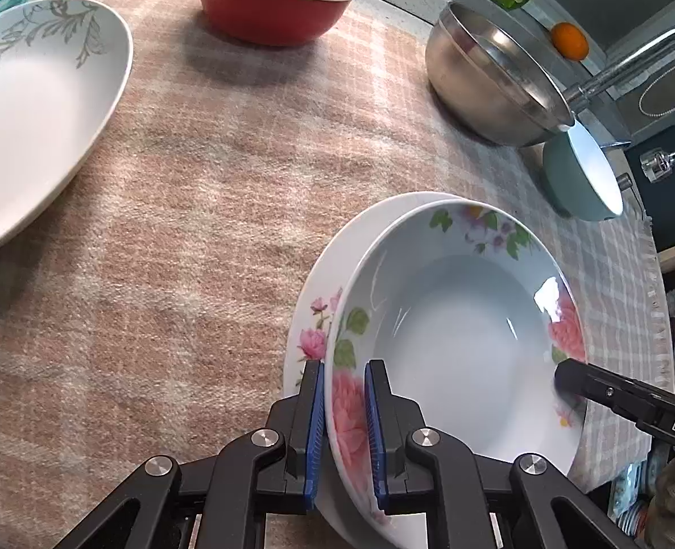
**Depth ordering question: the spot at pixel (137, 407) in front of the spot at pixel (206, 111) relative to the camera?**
Yes

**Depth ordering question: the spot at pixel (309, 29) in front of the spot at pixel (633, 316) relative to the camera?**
Yes

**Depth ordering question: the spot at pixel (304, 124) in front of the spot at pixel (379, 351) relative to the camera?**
No

